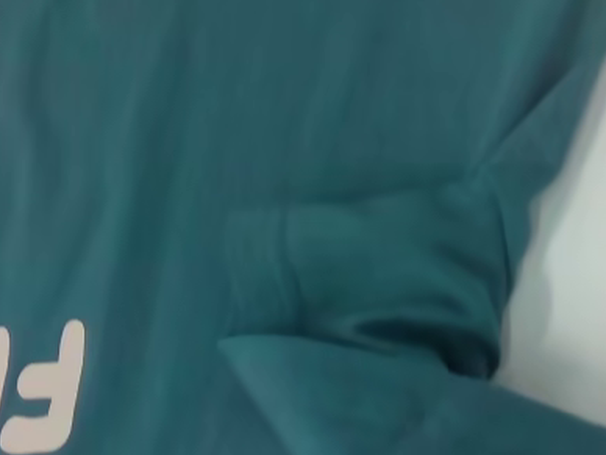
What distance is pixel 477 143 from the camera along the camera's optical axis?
0.958ft

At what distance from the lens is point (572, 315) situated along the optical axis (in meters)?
0.269

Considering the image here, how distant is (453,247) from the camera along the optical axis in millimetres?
285

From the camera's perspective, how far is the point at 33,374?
347mm

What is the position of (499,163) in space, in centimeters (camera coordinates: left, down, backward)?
(-5.9, -1.9, -28.4)

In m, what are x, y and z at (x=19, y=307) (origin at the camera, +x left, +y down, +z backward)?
(0.107, 0.030, -0.360)

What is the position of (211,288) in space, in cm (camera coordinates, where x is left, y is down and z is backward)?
(3.1, 2.1, -32.3)

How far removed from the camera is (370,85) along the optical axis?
12.57 inches

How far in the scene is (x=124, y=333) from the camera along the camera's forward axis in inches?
13.14

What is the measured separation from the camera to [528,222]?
275 millimetres

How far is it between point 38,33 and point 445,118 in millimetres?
189

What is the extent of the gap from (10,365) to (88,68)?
0.120 metres

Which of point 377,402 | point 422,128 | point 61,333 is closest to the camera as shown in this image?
point 377,402

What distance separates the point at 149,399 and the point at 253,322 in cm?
4.6

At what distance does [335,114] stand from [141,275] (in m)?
0.090

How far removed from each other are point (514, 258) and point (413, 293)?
0.033 m

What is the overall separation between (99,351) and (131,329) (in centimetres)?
1.5

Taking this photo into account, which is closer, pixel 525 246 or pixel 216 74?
pixel 525 246

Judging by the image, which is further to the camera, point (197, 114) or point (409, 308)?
point (197, 114)

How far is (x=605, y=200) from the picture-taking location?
274 millimetres

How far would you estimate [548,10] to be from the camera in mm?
295

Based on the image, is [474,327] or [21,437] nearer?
[474,327]

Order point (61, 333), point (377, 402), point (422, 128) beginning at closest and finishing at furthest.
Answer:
1. point (377, 402)
2. point (422, 128)
3. point (61, 333)
